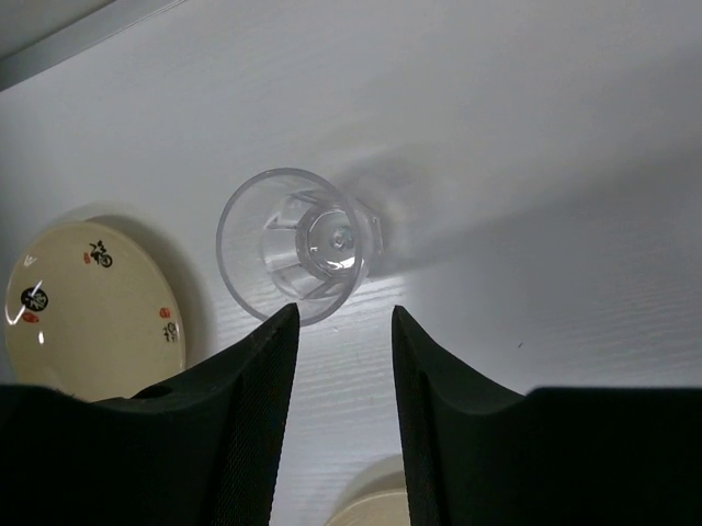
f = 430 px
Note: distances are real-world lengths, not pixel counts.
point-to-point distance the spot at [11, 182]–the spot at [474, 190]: 322 millimeters
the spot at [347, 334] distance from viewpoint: 242 millimeters
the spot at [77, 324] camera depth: 296 millimeters
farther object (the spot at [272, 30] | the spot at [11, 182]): the spot at [11, 182]
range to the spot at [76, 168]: 287 millimeters
